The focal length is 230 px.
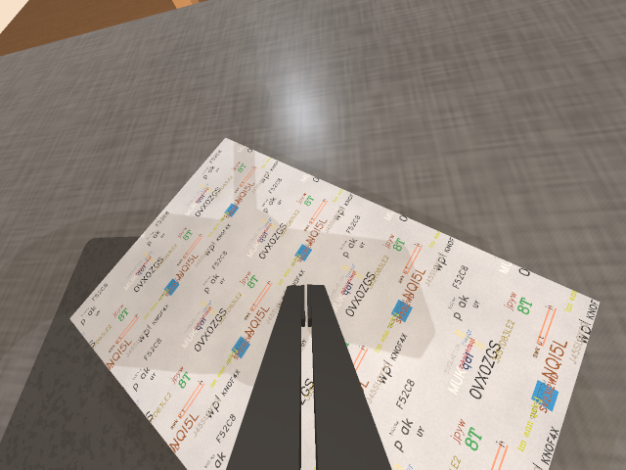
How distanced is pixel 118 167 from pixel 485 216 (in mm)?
348

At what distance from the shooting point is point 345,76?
0.780 feet

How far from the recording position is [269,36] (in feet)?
0.96

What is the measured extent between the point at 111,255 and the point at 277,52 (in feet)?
0.92

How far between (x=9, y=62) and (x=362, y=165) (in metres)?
0.68

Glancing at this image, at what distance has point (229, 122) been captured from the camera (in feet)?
0.81

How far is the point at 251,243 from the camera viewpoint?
0.477 ft

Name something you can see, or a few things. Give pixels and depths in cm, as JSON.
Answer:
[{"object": "book", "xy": [399, 302], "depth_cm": 11.7}]

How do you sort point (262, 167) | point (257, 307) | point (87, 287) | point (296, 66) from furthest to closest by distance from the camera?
point (296, 66) > point (87, 287) > point (262, 167) > point (257, 307)

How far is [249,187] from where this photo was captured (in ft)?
0.53

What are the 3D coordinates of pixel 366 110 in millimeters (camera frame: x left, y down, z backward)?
(-50, -116, -216)

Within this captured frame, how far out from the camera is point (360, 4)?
28.0cm

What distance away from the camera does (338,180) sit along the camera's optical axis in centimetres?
19.3

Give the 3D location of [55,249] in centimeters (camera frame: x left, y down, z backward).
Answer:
(25.0, 1.4, -22.5)

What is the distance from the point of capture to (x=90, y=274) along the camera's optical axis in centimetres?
20.5

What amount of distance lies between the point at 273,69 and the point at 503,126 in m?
0.24

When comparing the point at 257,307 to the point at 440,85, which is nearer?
the point at 257,307

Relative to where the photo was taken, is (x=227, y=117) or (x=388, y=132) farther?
(x=227, y=117)
